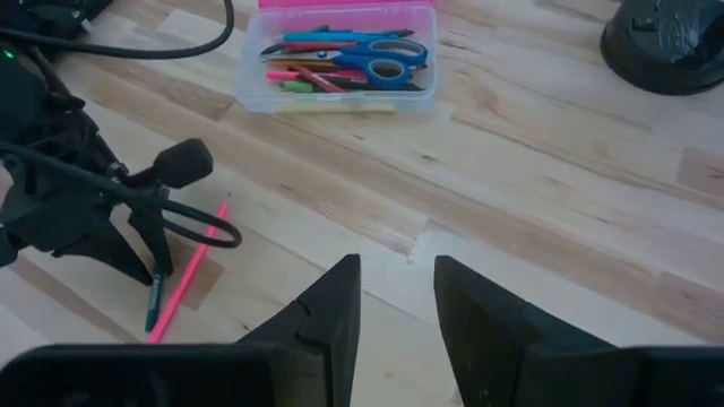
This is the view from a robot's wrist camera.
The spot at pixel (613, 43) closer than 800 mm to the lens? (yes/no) yes
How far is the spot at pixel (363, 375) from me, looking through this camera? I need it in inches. 11.6
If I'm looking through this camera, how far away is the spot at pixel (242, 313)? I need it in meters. 0.326
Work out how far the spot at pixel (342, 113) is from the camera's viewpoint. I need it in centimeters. 40.5
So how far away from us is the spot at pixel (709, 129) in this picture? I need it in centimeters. 35.3
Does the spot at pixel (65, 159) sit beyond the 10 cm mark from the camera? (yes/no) yes
